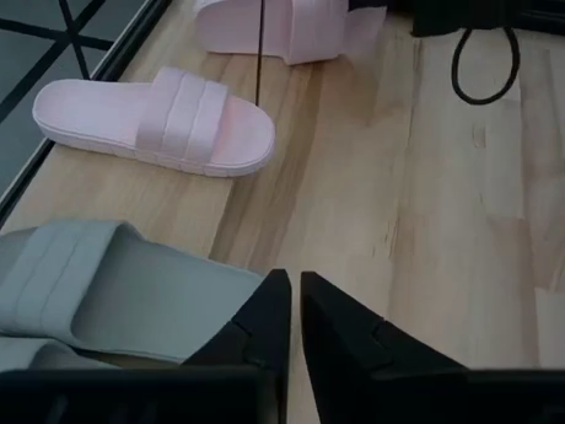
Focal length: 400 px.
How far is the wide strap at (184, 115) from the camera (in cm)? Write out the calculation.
Physical size ≈ 7.1 cm
Edge pixels: (144, 106), (218, 124)
Apparent size = √((218 − 144)² + (124 − 106)²) = 76 px
Distance = focal length × physical size / apparent size = 400 × 7.1 / 76 = 37.4 cm
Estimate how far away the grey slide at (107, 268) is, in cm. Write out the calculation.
Physical size ≈ 9.7 cm
Edge pixels: (92, 349), (117, 221)
Apparent size = √((117 − 92)² + (349 − 221)²) = 130 px
Distance = focal length × physical size / apparent size = 400 × 9.7 / 130 = 29.8 cm
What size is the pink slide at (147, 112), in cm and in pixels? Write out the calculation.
Physical size ≈ 24.7 cm
Edge pixels: (42, 90), (272, 140)
Apparent size = √((272 − 42)² + (140 − 90)²) = 235 px
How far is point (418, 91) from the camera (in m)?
0.537
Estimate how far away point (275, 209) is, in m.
0.439
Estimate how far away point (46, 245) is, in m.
0.295
